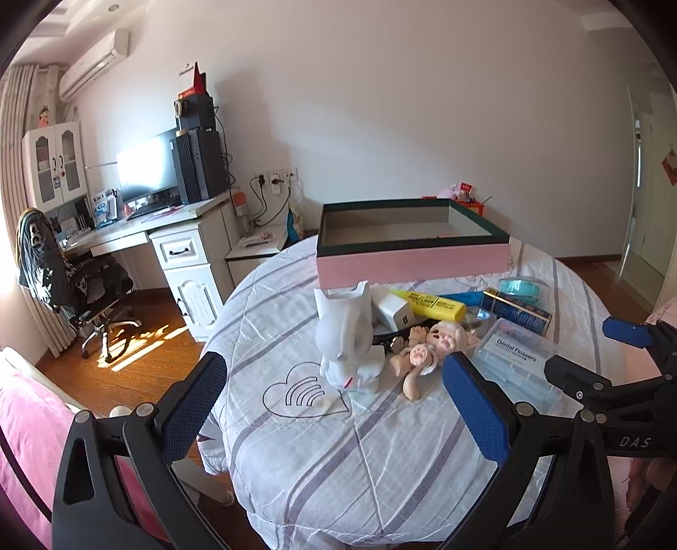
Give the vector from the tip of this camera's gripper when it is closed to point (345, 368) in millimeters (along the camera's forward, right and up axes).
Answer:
(57, 10, -33)

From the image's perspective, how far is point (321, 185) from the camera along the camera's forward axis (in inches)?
57.82

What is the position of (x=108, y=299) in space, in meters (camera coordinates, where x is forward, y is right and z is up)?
(1.193, -1.418, -0.136)

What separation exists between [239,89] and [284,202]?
788mm

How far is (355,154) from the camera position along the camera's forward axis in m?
1.382

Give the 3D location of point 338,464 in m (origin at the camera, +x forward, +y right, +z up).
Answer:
(0.141, 0.004, -0.124)

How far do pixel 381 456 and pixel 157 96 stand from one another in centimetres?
206.3

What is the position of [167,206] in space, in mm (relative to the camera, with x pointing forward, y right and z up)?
(1241, -945, 413)

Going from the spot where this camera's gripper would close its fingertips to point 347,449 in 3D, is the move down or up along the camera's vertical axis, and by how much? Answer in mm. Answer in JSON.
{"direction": "down", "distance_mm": 82}

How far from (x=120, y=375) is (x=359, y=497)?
1.636 metres

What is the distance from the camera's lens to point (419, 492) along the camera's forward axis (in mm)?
114

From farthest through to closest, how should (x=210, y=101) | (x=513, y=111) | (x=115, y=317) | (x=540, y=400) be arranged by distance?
(x=115, y=317), (x=513, y=111), (x=210, y=101), (x=540, y=400)

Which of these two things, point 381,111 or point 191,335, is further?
point 191,335

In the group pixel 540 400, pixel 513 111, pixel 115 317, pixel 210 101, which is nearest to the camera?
pixel 540 400

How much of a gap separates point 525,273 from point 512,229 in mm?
1650

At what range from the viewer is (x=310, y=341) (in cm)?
25.7

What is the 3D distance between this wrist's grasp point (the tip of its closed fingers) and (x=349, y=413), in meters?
0.084

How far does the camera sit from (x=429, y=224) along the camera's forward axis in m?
0.535

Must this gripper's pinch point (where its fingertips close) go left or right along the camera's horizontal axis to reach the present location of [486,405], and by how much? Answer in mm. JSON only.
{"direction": "right", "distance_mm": 51}

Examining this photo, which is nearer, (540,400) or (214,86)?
(540,400)

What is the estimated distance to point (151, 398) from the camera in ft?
3.146

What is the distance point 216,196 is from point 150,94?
105.3 centimetres

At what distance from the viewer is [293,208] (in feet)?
4.493

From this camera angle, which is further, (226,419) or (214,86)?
(214,86)

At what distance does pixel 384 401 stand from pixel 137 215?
5.852 feet

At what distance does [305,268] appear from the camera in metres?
0.402

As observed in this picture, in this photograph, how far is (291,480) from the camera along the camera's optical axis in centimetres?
13.6
